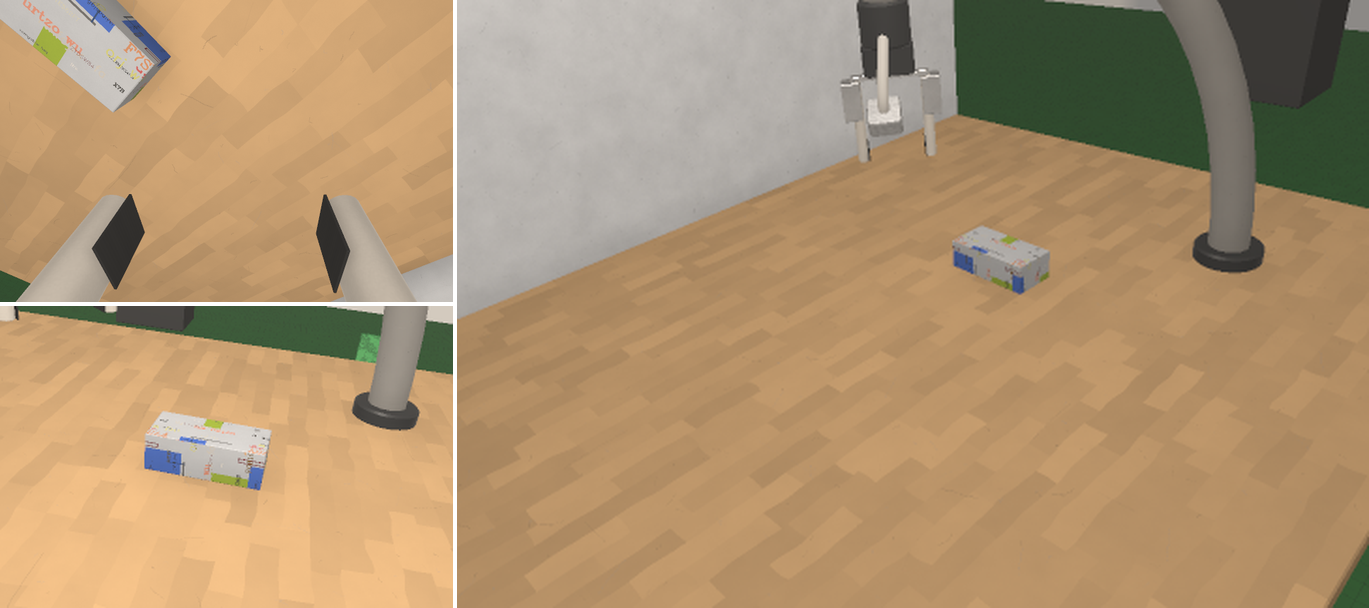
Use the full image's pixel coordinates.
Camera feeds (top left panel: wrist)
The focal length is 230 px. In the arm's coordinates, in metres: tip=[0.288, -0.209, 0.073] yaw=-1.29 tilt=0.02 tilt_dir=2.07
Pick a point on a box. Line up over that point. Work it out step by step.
Box: pixel (77, 27)
Spot straight below the gripper: (243, 98)
Gap right in the image ≈ -0.116 m
Gap up in the image ≈ 0.065 m
Image right, in the arm's axes = (cos(yaw), sin(yaw)) = (cos(-1.29), sin(-1.29)) = (0.277, -0.961)
Image up, in the arm's axes = (-sin(yaw), cos(yaw)) = (0.961, 0.277)
Move = gap right * image right + gap up * image up = -0.116 * (0.277, -0.961) + 0.065 * (0.961, 0.277) = (0.030, 0.129) m
Goal = tip + move = (0.288, -0.209) + (0.030, 0.129) = (0.318, -0.080) m
Length of the move = sqrt(0.030^2 + 0.129^2) = 0.132 m
Lined up to begin with (within 0.02 m)? 0.132 >= 0.02, so no
